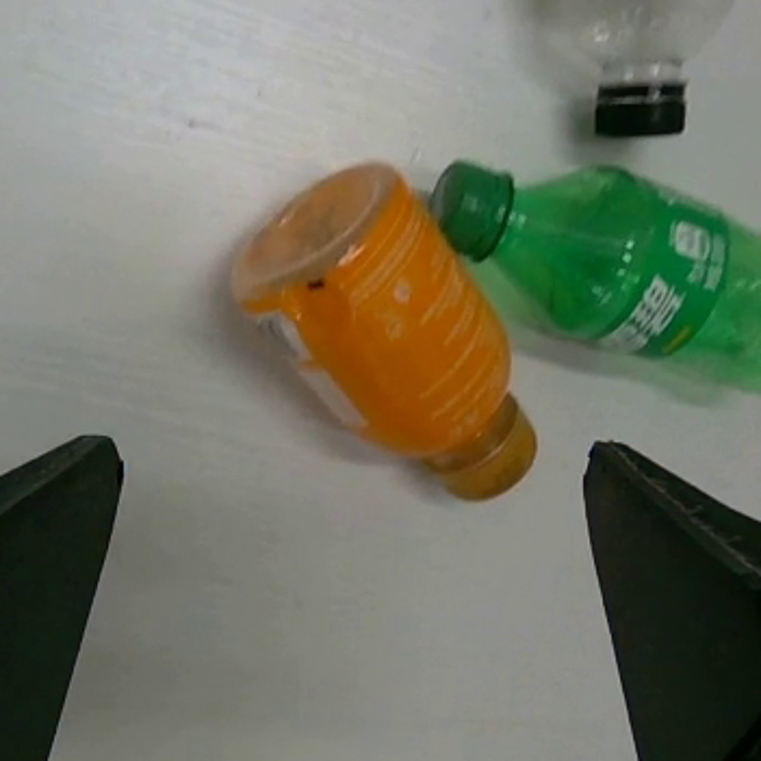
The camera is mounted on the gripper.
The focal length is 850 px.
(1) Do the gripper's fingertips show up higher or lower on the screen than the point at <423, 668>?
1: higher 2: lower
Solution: 1: higher
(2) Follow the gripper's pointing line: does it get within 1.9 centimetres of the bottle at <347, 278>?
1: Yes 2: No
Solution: 2: No
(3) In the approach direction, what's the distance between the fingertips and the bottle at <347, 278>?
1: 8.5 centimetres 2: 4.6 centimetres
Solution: 1: 8.5 centimetres
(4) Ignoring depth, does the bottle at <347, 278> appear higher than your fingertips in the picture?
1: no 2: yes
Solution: 2: yes
